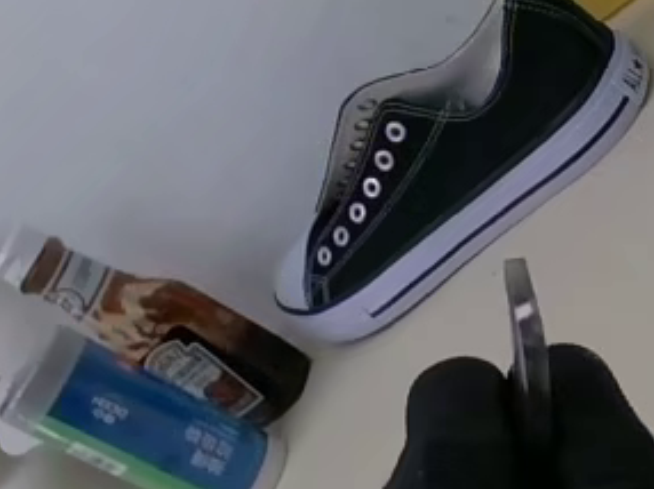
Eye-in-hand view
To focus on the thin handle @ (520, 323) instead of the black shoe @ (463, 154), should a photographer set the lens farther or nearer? nearer
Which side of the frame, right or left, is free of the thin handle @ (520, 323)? left
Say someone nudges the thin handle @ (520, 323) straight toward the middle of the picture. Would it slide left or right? left
